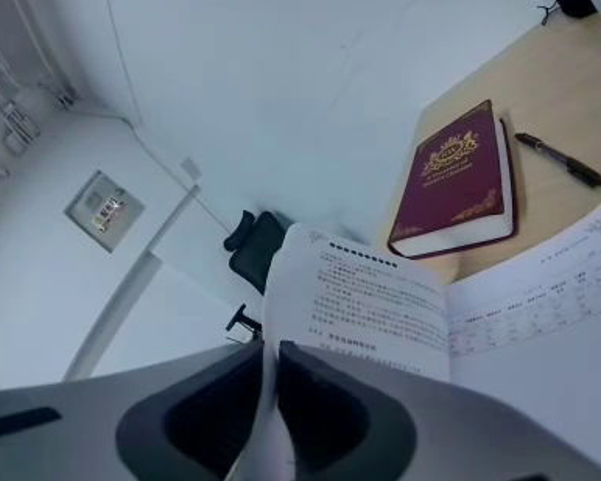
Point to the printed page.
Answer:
(564,319)

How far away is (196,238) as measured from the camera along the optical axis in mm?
1714

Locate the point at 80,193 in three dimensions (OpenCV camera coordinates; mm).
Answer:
(-1700, -347, 1351)

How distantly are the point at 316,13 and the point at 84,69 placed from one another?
1.874 m

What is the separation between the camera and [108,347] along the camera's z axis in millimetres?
1402

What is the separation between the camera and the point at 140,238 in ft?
5.006

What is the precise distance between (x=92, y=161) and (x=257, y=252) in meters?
1.549

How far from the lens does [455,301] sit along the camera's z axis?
0.669 feet

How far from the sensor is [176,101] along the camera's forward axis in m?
1.058

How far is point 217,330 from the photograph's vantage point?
69.07 inches

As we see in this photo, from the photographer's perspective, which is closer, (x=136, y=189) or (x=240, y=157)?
(x=240, y=157)

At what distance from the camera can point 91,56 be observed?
3.035 ft

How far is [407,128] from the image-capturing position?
0.667 m

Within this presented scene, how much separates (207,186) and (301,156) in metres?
1.054

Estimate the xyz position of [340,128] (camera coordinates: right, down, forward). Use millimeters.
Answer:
(149, -402, 796)

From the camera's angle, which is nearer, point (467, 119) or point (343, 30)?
point (467, 119)

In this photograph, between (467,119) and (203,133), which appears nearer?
(467,119)

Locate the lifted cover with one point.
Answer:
(374, 301)

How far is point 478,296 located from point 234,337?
6.190 feet
